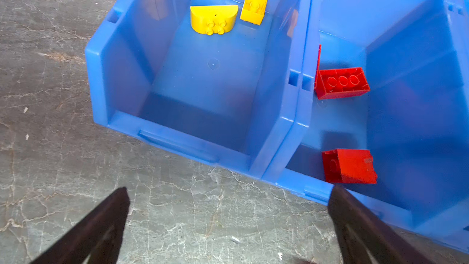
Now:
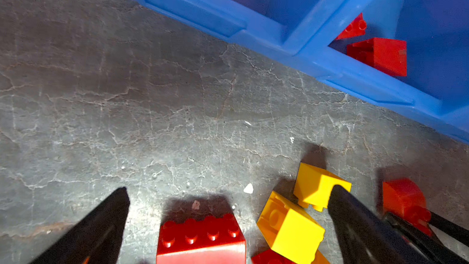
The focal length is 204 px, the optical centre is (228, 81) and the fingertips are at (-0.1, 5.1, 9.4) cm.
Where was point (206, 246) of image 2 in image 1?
out of view
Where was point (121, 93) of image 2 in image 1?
[126, 214]
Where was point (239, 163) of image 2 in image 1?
out of view
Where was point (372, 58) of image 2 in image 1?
[339, 168]
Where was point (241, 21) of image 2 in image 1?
[215, 156]
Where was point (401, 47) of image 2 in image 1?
[365, 156]
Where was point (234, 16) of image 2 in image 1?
[210, 153]
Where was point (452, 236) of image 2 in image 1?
out of view
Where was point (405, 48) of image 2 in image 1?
[370, 156]
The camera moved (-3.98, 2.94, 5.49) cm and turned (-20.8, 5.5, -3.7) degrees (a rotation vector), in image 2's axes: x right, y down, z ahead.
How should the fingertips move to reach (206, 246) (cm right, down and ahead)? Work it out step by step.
In image 1: out of view, so can't triangulate
Depth ≈ 14.6 cm
Right of the camera ≈ -1.6 cm
Down from the camera ≈ 11.0 cm
From the fingertips = (right, down, depth) - fingertips = (-1.6, 11.0, 14.6) - (-0.1, 5.1, 9.4) = (-1.5, 5.9, 5.2) cm
Would closing now pinch that exact spot? no
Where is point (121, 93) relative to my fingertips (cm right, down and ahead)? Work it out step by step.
In image 1: (126, 214)
Lens distortion: small, but non-square pixels can throw off triangulation
Depth ≈ 16.4 cm
Right of the camera = (x - centre x) * depth / focal length = (121 - 228) * 16.4 / 204 = -8.6 cm
Down from the camera = (y - centre y) * depth / focal length = (93 - 81) * 16.4 / 204 = 1.0 cm
From the fingertips = (right, down, depth) - fingertips = (-8.6, 1.0, 16.4) - (-0.1, 5.1, 9.4) = (-8.5, -4.1, 7.0) cm
Would closing now pinch that exact spot? no
